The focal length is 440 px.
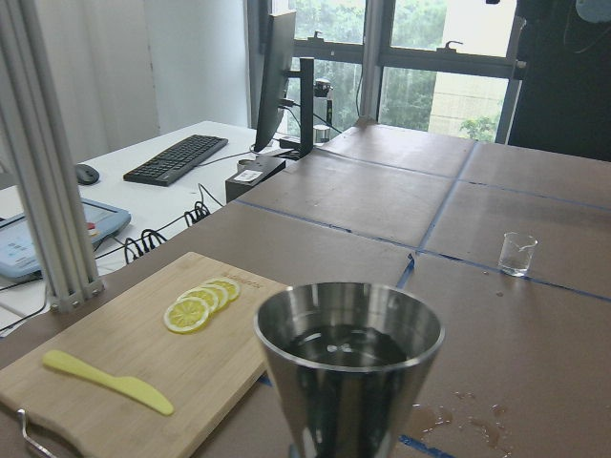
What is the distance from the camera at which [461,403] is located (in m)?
0.496

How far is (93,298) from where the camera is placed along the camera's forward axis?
24.23 inches

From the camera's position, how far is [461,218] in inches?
36.27

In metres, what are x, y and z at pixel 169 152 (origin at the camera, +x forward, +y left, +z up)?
(1.453, 0.447, 0.260)

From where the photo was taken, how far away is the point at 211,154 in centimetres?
149.3

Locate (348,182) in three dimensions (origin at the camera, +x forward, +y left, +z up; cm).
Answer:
(106.5, -10.3, 11.7)

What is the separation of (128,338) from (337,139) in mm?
987

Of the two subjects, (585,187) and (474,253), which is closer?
(474,253)

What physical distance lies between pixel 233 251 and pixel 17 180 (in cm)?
34.3

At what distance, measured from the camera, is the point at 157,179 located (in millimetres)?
1249

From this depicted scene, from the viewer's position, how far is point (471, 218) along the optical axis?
92.3 centimetres

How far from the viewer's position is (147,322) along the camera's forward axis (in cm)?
56.3

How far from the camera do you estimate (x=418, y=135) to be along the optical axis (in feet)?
4.825

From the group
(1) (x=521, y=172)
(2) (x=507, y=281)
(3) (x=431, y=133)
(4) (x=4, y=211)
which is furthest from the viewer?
(3) (x=431, y=133)

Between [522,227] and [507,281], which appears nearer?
[507,281]

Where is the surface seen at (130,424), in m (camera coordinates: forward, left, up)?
(0.430, 0.171, -0.187)

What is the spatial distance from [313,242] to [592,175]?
0.865 meters

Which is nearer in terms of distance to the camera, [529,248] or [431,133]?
[529,248]

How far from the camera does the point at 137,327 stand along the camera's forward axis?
0.553 meters

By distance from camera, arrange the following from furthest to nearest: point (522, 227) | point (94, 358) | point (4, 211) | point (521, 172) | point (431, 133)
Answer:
point (431, 133) > point (521, 172) > point (4, 211) > point (522, 227) > point (94, 358)

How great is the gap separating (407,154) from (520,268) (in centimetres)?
62.3

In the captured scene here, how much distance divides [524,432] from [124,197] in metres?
1.047

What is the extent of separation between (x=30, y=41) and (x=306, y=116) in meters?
0.920
